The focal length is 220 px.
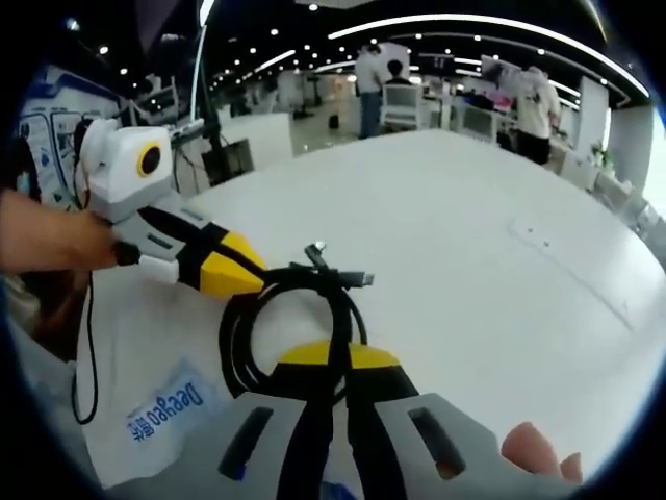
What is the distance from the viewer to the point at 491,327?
13.6 cm

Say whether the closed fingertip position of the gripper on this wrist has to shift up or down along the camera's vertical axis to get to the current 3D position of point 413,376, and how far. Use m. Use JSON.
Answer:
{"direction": "down", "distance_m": 0.030}

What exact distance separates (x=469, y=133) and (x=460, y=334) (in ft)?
7.924

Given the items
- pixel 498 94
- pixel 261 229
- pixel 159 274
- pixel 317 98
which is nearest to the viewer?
pixel 159 274

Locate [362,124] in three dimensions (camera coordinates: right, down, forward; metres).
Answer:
(0.388, -1.883, 3.049)

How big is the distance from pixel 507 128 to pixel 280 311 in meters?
2.818

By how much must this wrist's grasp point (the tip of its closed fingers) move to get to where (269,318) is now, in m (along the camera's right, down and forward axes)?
(-0.066, 0.002, 0.035)

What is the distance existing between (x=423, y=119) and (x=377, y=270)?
2.672 meters

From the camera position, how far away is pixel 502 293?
0.523 ft

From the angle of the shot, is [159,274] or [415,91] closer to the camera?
[159,274]

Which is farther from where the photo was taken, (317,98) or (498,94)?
(317,98)

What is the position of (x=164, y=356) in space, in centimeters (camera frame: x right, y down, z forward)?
(-14.7, 9.4, 12.7)

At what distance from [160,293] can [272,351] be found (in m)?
0.156

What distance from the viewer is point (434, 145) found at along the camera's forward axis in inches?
21.65

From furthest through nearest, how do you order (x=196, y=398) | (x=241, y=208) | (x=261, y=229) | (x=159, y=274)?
1. (x=241, y=208)
2. (x=261, y=229)
3. (x=159, y=274)
4. (x=196, y=398)

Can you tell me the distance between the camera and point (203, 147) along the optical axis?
1344mm

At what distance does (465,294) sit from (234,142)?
1838 millimetres

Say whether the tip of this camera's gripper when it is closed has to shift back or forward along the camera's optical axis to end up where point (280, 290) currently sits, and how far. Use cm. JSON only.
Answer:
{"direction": "forward", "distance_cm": 3.5}

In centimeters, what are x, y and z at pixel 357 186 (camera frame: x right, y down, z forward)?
(3.1, -9.2, 33.4)

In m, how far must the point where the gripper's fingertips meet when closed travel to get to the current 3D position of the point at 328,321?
0.036

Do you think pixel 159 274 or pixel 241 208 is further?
pixel 241 208

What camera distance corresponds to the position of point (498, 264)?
188 mm

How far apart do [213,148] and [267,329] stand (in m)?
0.656

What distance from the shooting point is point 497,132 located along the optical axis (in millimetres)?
1562

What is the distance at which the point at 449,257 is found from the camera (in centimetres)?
20.2

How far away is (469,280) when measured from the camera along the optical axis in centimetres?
17.7

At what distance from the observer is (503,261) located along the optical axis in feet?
0.619
